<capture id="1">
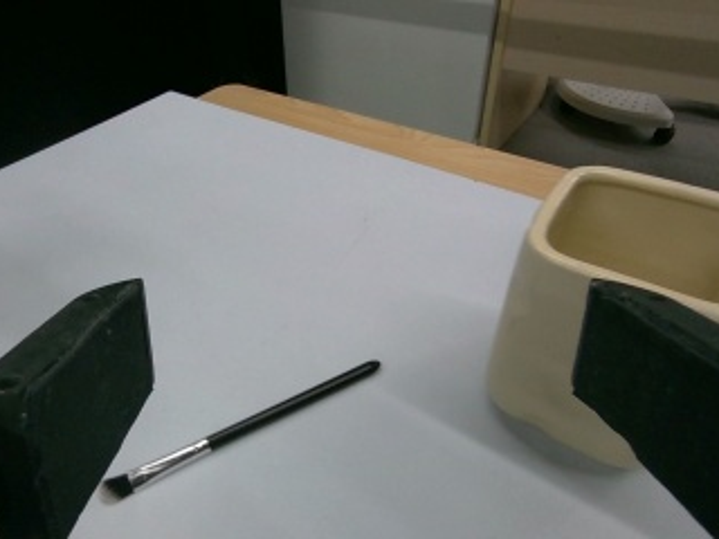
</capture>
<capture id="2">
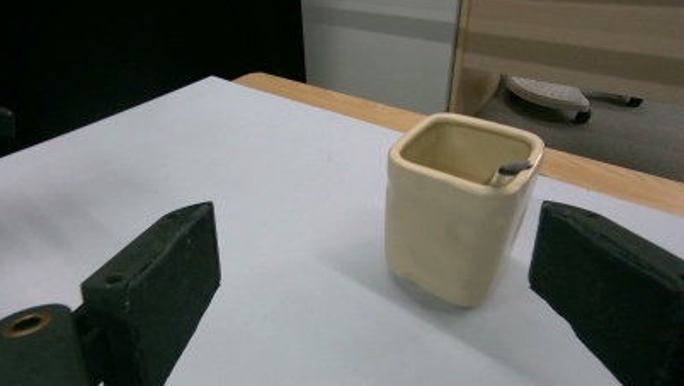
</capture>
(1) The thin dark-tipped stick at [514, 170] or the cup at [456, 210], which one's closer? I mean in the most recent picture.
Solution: The thin dark-tipped stick is closer to the camera.
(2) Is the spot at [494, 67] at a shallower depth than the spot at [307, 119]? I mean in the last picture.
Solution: No
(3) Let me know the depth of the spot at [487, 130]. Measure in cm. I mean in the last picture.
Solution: Depth: 25.4 cm.
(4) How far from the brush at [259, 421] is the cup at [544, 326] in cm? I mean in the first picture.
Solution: Around 14.6 cm.
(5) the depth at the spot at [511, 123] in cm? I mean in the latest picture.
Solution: Depth: 171.6 cm.
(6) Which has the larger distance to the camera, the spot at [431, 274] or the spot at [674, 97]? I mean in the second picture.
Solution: I'd go with the spot at [674, 97].
